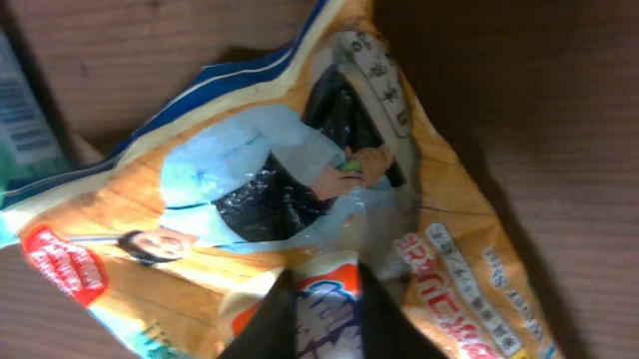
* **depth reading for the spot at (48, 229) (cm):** 9
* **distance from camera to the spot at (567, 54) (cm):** 9
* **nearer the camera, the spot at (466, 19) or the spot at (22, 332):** spot at (466, 19)
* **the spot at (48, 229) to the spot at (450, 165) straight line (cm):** 11
